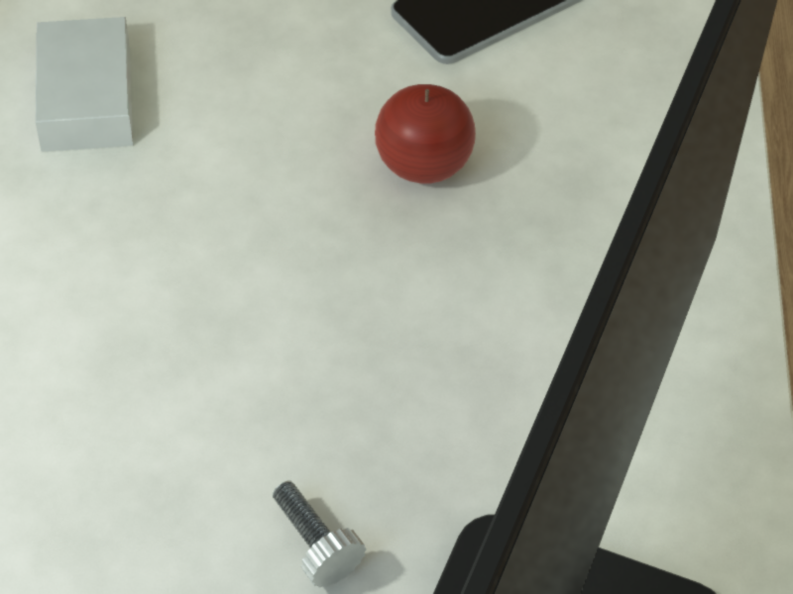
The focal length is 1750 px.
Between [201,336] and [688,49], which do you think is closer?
[201,336]

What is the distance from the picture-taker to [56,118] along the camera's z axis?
1243 mm

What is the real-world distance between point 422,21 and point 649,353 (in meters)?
0.57

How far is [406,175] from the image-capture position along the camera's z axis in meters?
1.23

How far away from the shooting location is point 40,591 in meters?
1.04

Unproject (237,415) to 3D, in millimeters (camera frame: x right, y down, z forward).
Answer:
(-102, 76, 1128)

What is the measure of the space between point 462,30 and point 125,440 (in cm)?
43.6

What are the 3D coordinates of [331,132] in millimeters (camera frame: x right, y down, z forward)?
(-48, -121, 1285)

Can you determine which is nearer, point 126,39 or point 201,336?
point 201,336

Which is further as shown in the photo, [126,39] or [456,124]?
[126,39]

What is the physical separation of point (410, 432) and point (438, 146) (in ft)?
0.69

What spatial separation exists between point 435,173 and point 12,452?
0.35 metres

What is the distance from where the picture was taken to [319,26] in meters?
1.35

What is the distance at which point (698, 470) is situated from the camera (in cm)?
111.0

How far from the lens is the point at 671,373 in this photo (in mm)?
1156

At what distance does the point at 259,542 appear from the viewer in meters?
1.07

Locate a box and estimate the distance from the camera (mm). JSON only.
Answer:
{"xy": [83, 84], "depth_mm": 1264}

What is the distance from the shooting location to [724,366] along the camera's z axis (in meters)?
1.16
